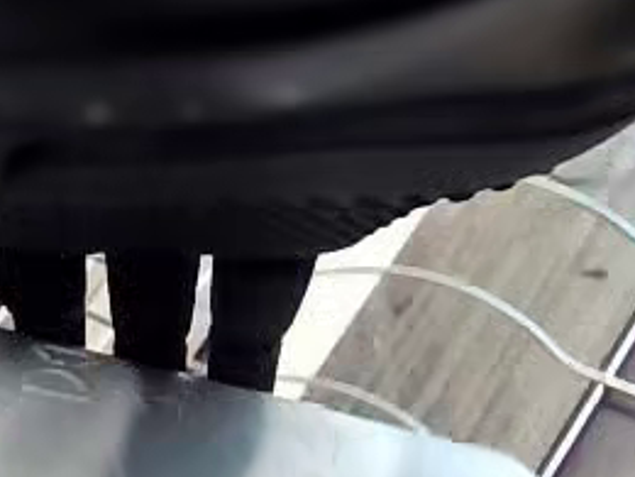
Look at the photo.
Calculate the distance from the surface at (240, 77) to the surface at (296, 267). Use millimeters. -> 62 mm
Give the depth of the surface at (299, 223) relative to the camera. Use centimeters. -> 8.3 cm
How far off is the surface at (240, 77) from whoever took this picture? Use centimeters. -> 5.5 cm
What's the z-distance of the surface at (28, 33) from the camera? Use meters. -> 0.048 m
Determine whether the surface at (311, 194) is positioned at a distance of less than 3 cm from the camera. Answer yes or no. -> no
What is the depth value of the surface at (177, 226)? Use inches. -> 3.1 in
